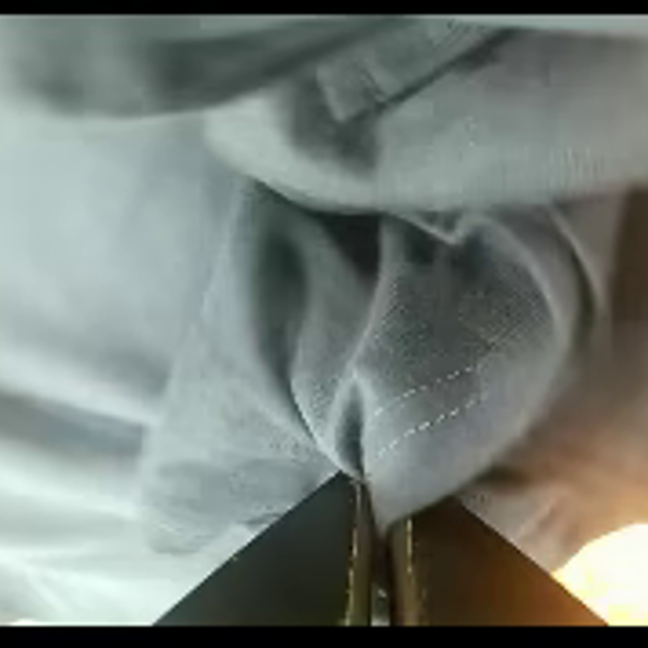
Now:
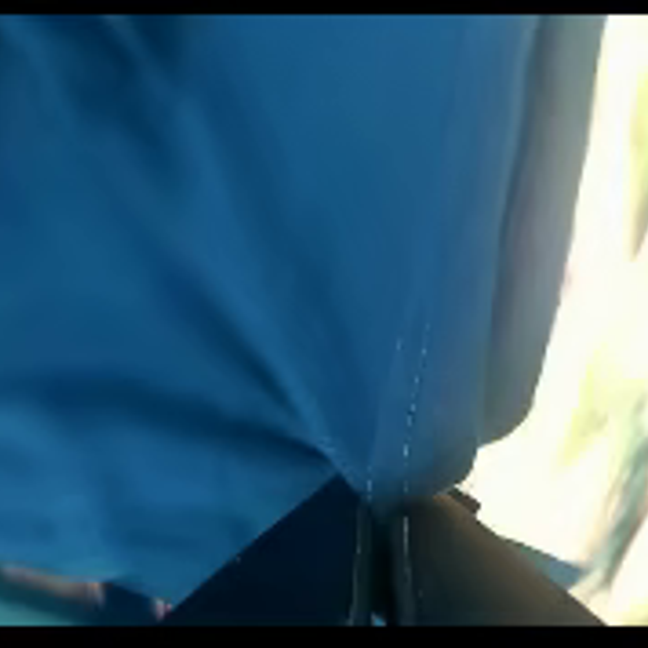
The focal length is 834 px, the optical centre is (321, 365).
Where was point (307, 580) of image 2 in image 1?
on the gripper
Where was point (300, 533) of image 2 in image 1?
on the gripper
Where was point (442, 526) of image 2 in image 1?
on the gripper
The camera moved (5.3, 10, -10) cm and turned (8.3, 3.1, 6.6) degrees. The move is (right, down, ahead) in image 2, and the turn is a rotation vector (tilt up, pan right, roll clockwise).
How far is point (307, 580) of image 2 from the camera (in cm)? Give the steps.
Same point in image 1: it moves with the camera, so can't triangulate
Estimated depth ≈ 10.9 cm
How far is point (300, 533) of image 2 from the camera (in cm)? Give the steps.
Same point in image 1: it moves with the camera, so can't triangulate
Estimated depth ≈ 12.6 cm
